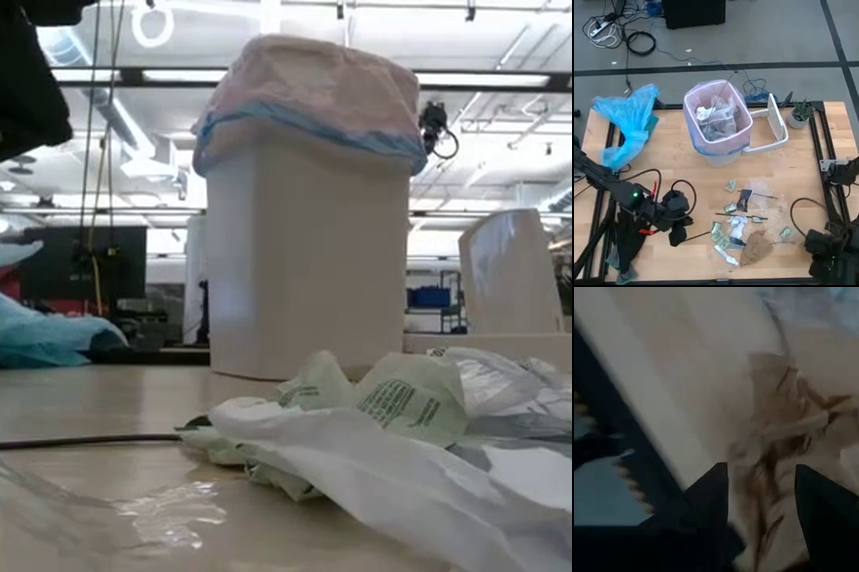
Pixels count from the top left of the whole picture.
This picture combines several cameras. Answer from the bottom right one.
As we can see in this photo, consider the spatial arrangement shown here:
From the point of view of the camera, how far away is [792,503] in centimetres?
18.5

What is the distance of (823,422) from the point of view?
0.162 meters

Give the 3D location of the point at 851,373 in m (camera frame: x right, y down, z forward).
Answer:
(0.086, -0.035, 0.156)

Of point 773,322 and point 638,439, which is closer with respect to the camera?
point 773,322

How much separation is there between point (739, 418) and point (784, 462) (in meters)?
0.044

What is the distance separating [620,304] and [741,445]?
0.422 ft

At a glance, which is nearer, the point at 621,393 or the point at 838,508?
the point at 838,508

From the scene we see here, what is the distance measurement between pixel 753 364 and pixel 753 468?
0.240ft

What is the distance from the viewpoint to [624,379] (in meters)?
0.192

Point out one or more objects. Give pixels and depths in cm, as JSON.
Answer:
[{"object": "brown paper", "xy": [797, 438], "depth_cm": 17.0}]

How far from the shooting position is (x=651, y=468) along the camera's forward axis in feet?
0.674

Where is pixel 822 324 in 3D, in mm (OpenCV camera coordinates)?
(65, -65, 154)

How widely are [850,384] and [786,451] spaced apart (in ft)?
0.198

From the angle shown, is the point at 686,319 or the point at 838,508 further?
the point at 686,319

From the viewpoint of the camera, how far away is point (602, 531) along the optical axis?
3.7 centimetres

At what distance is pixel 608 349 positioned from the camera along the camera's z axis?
0.622ft

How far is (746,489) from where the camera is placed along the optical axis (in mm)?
190

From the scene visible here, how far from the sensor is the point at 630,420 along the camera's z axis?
19.9 cm
